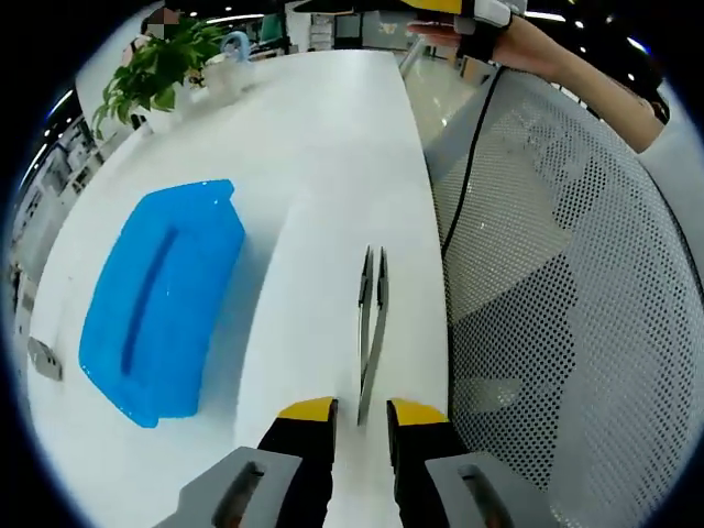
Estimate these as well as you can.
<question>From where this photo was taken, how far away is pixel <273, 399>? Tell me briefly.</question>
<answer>It's roughly 0.12 m from the lens.</answer>
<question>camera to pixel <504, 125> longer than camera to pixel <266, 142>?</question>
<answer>no</answer>
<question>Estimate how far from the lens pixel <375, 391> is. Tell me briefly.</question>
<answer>Roughly 0.13 m.</answer>
